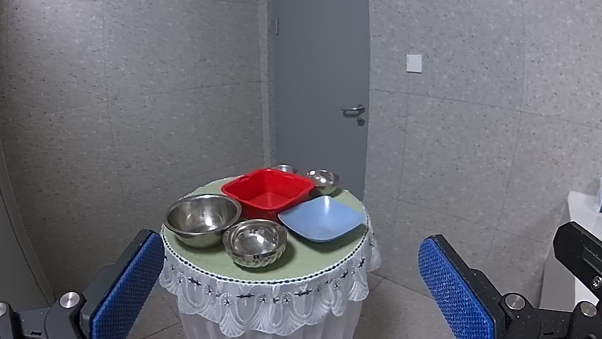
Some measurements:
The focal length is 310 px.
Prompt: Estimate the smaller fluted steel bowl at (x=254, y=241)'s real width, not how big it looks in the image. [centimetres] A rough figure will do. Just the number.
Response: 14

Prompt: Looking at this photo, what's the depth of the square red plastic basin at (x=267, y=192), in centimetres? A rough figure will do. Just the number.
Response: 96

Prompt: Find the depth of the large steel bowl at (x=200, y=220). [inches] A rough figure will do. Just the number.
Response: 30

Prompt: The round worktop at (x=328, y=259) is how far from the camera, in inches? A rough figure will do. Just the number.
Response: 26

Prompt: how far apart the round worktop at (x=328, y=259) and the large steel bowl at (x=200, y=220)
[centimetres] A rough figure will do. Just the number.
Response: 35

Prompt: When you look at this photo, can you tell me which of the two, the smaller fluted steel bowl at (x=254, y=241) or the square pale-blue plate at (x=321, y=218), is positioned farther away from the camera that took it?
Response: square pale-blue plate

